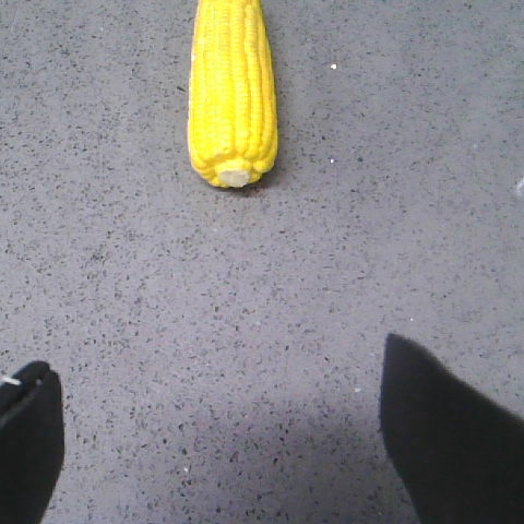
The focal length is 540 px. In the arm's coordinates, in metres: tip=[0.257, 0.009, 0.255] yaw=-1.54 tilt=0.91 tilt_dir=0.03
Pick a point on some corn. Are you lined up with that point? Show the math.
Corn: at (231, 128)
Where the gripper would land if lowered straight down: (230, 495)
Offset right in the image ≈ 0.004 m
Offset up in the image ≈ 0.176 m
Image right, in the arm's axes = (cos(yaw), sin(yaw)) = (cos(-1.54), sin(-1.54)) = (0.031, -1.000)
Image up, in the arm's axes = (-sin(yaw), cos(yaw)) = (1.000, 0.031)
Move = offset right · image right + offset up · image up = 0.004 · (0.031, -1.000) + 0.176 · (1.000, 0.031) = (0.176, 0.001) m
Target = tip + move = (0.257, 0.009) + (0.176, 0.001) = (0.433, 0.010) m
Distance to move = √(0.176² + 0.001²) = 0.176 m
Lined up (within 0.02 m)? 0.176 ≥ 0.02, so no
